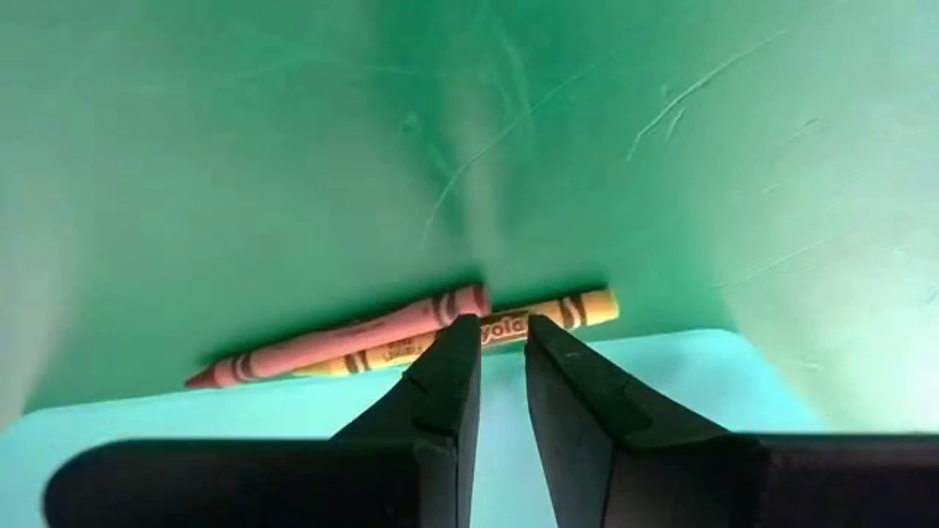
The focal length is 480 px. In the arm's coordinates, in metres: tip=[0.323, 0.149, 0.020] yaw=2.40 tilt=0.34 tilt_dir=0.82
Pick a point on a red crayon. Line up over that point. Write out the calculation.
Red crayon: pixel (429, 314)
Spot straight below the gripper: (507, 278)
Gap right in the picture ≈ -0.020 m
Gap up in the picture ≈ -0.006 m
Picture right, in the arm's axes = (cos(yaw), sin(yaw)) = (cos(2.40), sin(2.40)) = (-0.737, 0.675)
Picture up, in the arm's axes = (-sin(yaw), cos(yaw)) = (-0.675, -0.737)
Move = gap right × picture right + gap up × picture up = -0.020 × (-0.737, 0.675) + (-0.006) × (-0.675, -0.737) = (0.019, -0.009) m
New position = tip + move = (0.323, 0.149) + (0.019, -0.009) = (0.342, 0.140) m
Distance to move = √(0.019² + (-0.009)²) = 0.021 m
Lined up to begin with (within 0.02 m)? 0.021 ≥ 0.02, so no
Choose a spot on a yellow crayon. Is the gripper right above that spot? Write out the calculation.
Yellow crayon: pixel (589, 308)
Spot straight below the gripper: (507, 278)
Gap right in the picture ≈ 0.022 m
Gap up in the picture ≈ -0.008 m
Picture right, in the arm's axes = (cos(yaw), sin(yaw)) = (cos(2.40), sin(2.40)) = (-0.737, 0.675)
Picture up, in the arm's axes = (-sin(yaw), cos(yaw)) = (-0.675, -0.737)
Move = gap right × picture right + gap up × picture up = 0.022 × (-0.737, 0.675) + (-0.008) × (-0.675, -0.737) = (-0.011, 0.021) m
New position = tip + move = (0.323, 0.149) + (-0.011, 0.021) = (0.312, 0.170) m
Distance to move = √((-0.011)² + 0.021²) = 0.024 m
Lined up (within 0.02 m)? 0.024 ≥ 0.02, so no
